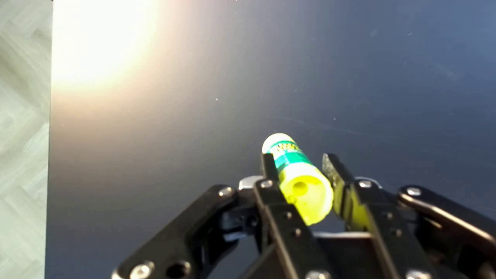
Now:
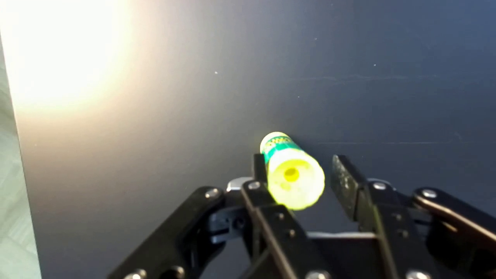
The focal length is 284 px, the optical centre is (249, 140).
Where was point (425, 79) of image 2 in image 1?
[369, 137]
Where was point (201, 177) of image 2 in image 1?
[190, 175]
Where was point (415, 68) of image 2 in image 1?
[363, 128]
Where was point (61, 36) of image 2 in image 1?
[101, 44]
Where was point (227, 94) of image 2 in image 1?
[222, 117]
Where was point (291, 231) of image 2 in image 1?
on the gripper
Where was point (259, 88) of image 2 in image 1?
[248, 118]
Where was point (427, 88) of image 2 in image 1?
[370, 143]
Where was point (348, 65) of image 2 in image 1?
[316, 115]
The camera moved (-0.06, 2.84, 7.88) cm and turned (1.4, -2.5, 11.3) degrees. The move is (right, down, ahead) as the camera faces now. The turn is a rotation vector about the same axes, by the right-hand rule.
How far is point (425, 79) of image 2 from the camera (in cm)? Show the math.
Match in image 1: (369, 137)
Lens distortion: small
Corrected for the turn = (369, 137) rotated by (-1.4, 2.5, -11.3) degrees = (381, 119)
Disparity in x = 381 - 425 = -44 px
Pixels from centre = 381 - 249 = 132 px
Depth = (focal length * move right - pixels from centre * move ahead) / disparity = (284 * (-0.06) - 132 * 7.88) / (-44) = (-17.04 - 1040.16) / (-44) = -1057.2 / (-44) = 24.0 cm
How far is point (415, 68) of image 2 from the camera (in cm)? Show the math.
Match in image 1: (363, 128)
Lens distortion: small
Corrected for the turn = (363, 128) rotated by (-1.4, 2.5, -11.3) degrees = (373, 111)
Disparity in y = 111 - 68 = 43 px
Pixels from centre = 111 - 140 = -29 px
Depth = (focal length * move down - pixels from centre * move ahead) / disparity = (284 * 2.84 - (-29) * 7.88) / 43 = (806.56 - (-228.52)) / 43 = 1035.08 / 43 = 24.1 cm
